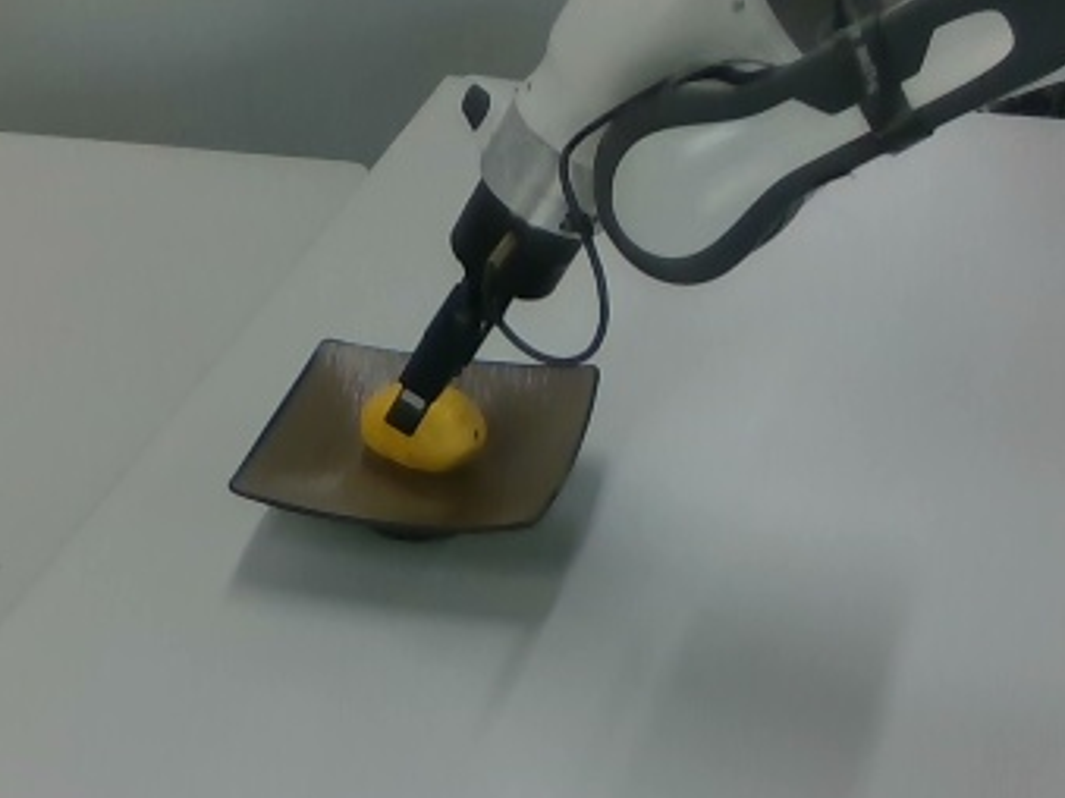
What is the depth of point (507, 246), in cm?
115.1
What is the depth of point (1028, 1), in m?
0.898
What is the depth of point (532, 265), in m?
1.157
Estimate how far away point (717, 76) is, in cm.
102.8
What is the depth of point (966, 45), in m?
0.913
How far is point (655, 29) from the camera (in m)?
1.045
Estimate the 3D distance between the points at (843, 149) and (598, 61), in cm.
17.2
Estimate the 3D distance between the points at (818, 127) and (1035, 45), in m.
0.105
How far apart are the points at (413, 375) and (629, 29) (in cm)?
24.7
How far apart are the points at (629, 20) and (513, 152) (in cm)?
10.7
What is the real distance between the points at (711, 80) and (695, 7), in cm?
4.6
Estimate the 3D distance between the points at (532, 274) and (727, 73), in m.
0.181
